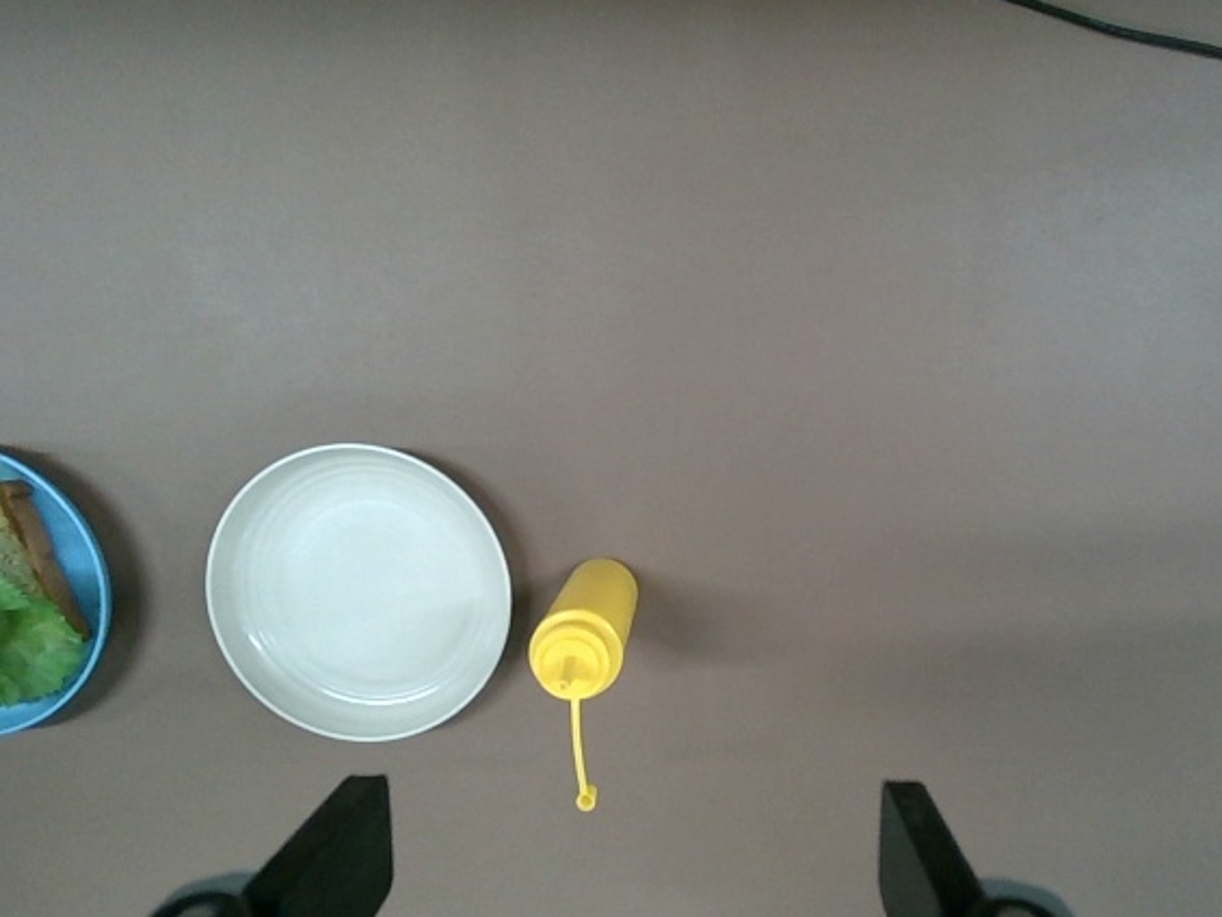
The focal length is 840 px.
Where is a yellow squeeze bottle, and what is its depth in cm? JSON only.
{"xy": [578, 641], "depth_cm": 41.2}
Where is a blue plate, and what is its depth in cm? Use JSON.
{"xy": [74, 543], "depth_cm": 55.3}
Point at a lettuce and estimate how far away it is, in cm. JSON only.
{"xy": [40, 647], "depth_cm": 54.5}
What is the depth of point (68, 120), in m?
0.522
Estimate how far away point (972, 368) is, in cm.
54.1
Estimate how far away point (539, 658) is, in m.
0.418
